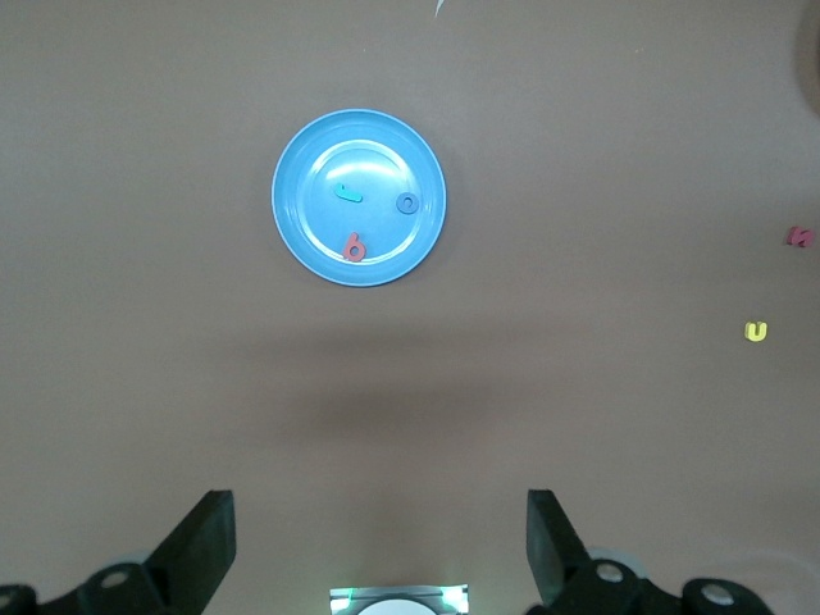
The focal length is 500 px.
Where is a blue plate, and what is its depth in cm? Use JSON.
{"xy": [360, 192], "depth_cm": 57.9}
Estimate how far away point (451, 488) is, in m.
0.666
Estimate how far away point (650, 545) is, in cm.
69.6
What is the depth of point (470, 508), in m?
0.672
